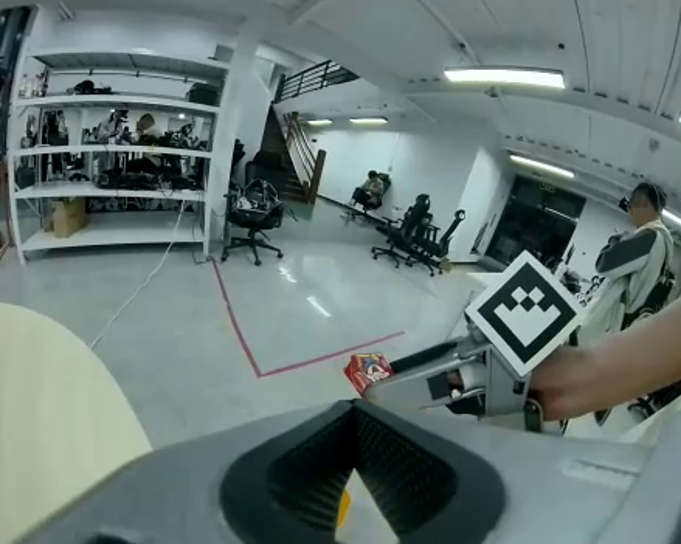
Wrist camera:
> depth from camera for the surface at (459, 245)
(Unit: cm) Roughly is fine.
Around 444 centimeters.
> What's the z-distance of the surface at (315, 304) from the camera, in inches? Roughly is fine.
Around 76 inches.
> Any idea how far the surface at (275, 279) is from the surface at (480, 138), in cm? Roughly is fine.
Around 396 centimeters.
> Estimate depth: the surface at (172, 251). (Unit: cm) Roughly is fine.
Around 211 centimeters.
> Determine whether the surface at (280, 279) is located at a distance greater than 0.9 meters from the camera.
Yes.
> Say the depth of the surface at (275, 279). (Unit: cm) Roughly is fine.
Around 214 centimeters.
